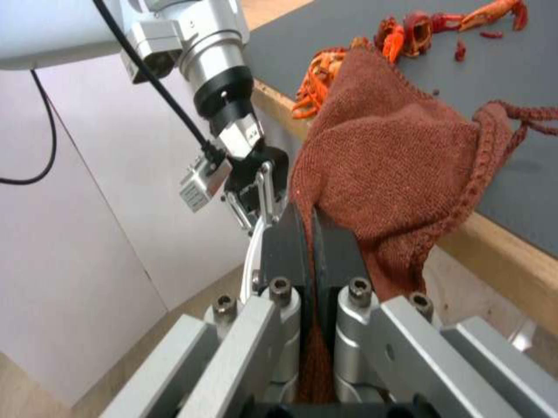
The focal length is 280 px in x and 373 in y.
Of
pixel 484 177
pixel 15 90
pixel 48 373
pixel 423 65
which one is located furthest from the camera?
pixel 48 373

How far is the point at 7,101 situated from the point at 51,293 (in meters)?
0.444

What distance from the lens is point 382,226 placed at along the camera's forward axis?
0.411 feet

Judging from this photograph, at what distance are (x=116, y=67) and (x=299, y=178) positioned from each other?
0.882 metres

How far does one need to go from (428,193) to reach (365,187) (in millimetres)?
26

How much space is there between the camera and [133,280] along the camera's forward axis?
1.024 metres

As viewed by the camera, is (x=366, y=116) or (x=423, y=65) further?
(x=423, y=65)

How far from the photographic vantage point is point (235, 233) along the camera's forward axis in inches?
46.37

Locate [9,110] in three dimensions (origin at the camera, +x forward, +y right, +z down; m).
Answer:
(0.724, -0.695, -0.193)

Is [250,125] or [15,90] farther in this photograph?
[15,90]

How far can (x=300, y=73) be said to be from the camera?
32.9cm

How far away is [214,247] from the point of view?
115.9cm

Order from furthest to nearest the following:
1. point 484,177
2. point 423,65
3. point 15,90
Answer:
point 15,90, point 423,65, point 484,177

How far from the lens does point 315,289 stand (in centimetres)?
10.5

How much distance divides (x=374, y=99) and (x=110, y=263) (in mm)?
1048

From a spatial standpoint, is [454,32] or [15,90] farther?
[15,90]

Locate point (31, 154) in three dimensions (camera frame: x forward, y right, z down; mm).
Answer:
(772, -685, -113)

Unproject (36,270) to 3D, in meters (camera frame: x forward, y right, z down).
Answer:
(0.852, -0.740, 0.141)

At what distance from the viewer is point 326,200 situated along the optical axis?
13.2 cm

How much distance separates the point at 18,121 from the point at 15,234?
24.6 cm

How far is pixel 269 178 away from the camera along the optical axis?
30.7 centimetres

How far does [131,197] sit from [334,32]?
814mm

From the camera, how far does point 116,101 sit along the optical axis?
84.1cm
